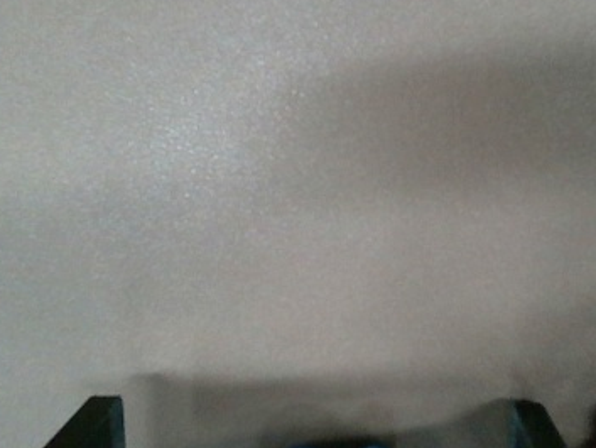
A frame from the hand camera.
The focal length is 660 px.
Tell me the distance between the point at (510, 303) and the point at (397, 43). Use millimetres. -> 61
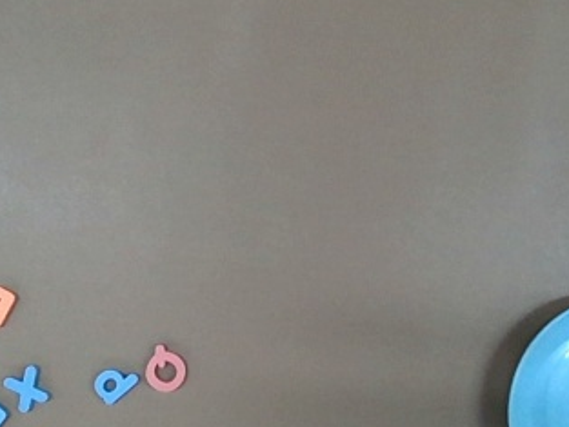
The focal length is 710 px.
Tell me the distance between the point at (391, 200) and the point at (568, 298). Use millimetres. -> 176
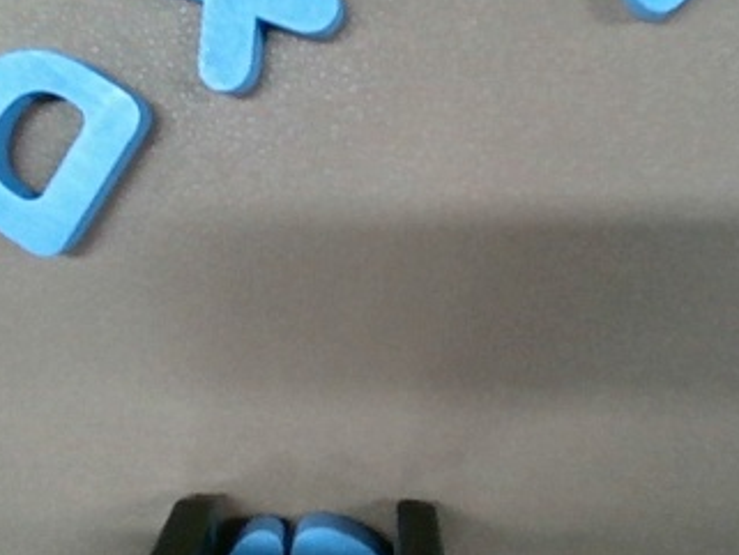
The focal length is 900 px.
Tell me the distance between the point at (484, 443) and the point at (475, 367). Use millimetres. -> 13
